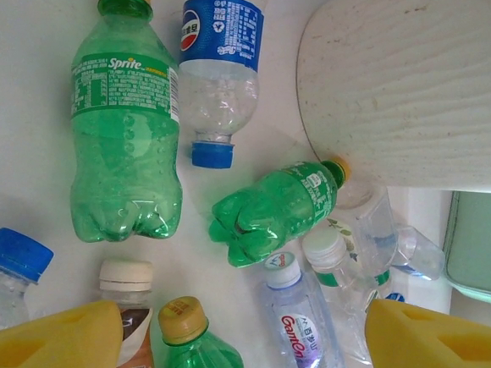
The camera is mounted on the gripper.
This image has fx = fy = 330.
shift to point the fingers at the blue label at (223, 24): 12 mm to the left / 77 mm up
required lateral move for the green Sprite bottle at (127, 191): left
approach-axis distance from fingertips to the green Sprite bottle at (127, 191): 84 mm
forward reach from the jaw tips to the blue label at (223, 24): 171 mm
